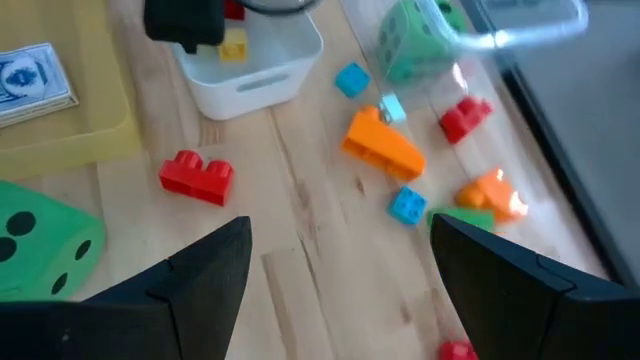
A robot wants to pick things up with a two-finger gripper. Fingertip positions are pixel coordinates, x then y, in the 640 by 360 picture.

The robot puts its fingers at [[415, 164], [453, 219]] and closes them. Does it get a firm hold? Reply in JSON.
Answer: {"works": false, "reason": "finger_hits_object"}

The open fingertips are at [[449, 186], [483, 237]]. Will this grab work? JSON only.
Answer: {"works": true}

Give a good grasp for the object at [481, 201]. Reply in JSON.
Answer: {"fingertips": [[456, 179], [493, 235]]}

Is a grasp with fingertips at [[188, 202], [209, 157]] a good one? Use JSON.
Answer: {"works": true}

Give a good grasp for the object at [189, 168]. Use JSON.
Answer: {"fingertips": [[189, 206], [211, 153]]}

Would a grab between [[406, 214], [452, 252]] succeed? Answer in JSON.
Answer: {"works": false, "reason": "finger_hits_object"}

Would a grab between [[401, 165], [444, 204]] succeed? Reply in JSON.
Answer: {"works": false, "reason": "misses"}

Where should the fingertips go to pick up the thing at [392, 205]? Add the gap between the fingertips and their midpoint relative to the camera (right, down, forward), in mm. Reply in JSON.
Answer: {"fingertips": [[384, 194], [424, 221]], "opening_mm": 55, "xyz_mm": [98, 34, 370]}

